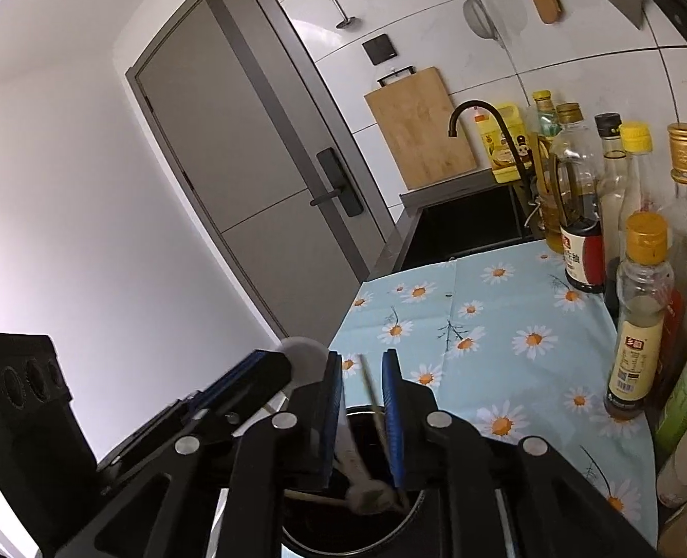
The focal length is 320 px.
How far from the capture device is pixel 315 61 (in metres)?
0.906

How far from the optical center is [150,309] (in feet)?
4.099

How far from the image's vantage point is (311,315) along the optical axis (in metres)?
1.645

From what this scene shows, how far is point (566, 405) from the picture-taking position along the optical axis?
25.0 cm

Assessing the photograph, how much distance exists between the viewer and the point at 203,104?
114.4 cm

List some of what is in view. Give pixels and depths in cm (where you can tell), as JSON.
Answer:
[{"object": "thin pale wooden chopstick", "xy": [375, 407]}, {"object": "light blue daisy-print cloth", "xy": [491, 322], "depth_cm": 42.1}]

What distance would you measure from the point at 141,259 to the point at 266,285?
2.204ft

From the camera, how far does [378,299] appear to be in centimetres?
63.8

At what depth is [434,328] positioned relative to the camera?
47.7 cm

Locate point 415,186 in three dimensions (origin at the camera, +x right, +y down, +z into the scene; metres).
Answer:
(0.246, -0.320, 1.031)

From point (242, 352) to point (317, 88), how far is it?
1.355 metres

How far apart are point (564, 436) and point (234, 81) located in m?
1.430

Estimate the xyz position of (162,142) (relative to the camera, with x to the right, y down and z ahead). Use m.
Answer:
(-0.936, -0.695, 1.314)

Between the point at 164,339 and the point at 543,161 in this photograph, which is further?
the point at 164,339

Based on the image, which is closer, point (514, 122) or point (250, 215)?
point (514, 122)

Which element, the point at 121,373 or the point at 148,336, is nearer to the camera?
the point at 121,373

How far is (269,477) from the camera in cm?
5.9

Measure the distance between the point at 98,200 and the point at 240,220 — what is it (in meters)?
0.719
